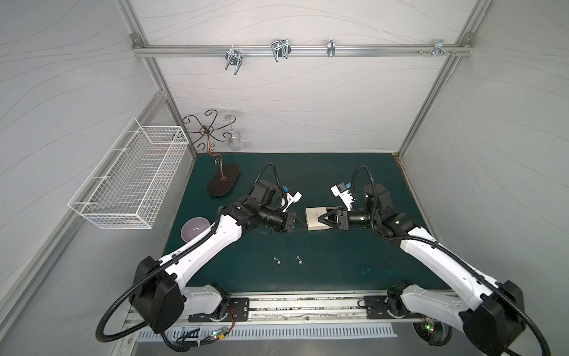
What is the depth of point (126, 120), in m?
0.746
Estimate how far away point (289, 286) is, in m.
0.798
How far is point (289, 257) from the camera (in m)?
0.861
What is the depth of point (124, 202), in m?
0.663
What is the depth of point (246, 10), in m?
0.749
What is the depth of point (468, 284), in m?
0.430
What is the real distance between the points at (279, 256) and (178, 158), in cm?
52.8
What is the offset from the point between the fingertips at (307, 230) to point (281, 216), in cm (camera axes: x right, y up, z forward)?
-8.2, 5.6, -5.0
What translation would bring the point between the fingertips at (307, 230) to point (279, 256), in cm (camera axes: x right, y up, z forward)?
-9.8, -14.3, 15.0
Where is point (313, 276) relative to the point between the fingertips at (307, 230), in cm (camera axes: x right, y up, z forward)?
3.5, -20.4, 11.6
